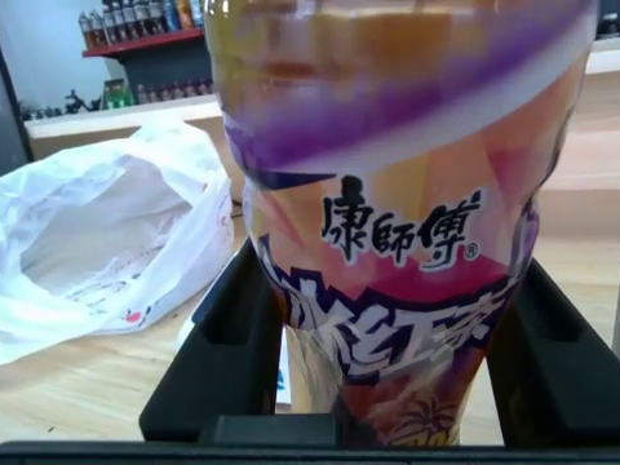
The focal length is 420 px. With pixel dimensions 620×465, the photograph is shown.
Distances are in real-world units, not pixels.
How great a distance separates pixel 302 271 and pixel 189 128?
0.51 meters

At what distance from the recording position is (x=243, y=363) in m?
0.08

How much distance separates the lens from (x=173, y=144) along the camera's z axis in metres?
0.53

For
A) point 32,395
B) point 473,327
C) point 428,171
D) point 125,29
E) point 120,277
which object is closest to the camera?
point 428,171

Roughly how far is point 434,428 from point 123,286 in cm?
51.7

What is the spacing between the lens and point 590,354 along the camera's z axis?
0.239 ft

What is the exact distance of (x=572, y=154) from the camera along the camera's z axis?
0.50 meters

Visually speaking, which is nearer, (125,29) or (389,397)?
(389,397)

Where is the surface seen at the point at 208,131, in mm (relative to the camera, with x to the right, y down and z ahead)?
(-147, -149, 636)

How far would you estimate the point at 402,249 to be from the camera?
0.07m

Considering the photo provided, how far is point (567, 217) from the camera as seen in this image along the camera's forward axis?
1.520 ft

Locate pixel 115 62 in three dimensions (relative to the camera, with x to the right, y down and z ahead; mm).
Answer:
(-1076, -948, 2451)

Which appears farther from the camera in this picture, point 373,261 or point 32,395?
point 32,395

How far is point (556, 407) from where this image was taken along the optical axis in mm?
65

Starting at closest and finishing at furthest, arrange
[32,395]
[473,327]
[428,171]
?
[428,171] < [473,327] < [32,395]

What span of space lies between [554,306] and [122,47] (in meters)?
2.40

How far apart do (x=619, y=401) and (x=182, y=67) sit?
247.9cm

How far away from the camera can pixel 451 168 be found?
0.06 m

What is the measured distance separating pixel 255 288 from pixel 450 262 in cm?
4.4

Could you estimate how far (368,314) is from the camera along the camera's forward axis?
0.08m

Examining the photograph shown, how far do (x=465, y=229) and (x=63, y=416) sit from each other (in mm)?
405

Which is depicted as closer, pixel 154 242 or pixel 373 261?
pixel 373 261

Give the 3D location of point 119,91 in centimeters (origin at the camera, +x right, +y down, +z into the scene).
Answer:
(-99.8, -74.7, 231.9)
